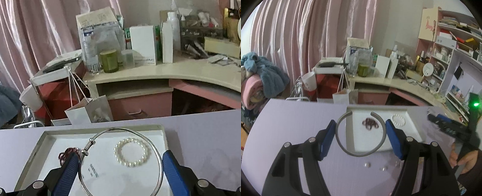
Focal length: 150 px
Is the tray near <32, 154> more than 8.2 inches from where the picture was taken?
(A) No
(B) Yes
B
How far into the scene is the cluttered curved desk near <207, 70>, counting from the camera?
(A) 23.1 inches
(B) 50.0 inches
(C) 10.7 inches
A
closer one? the point at <109, 185> / the paper bag near <87, 110>
(A) the paper bag near <87, 110>
(B) the point at <109, 185>
B
distance camera the point at <217, 61>
(A) 12.0 inches
(B) 25.7 inches
B
Is the point at <36, 134> less than 8 inches away from where the picture was taken?
(A) No
(B) Yes
A
In this photo, does the point at <32, 40> lie less than 20 inches from the point the shot was taken from?
(A) No
(B) Yes
A
Which of the point at <112, 124> and the point at <83, 120> is the camera farther from?
(A) the point at <83, 120>
(B) the point at <112, 124>
A
Distance from the tray near <32, 154> to the cluttered curved desk near <207, 70>?
(A) 213.9 inches
(B) 27.8 inches
(C) 54.9 inches
(D) 108.3 inches
B
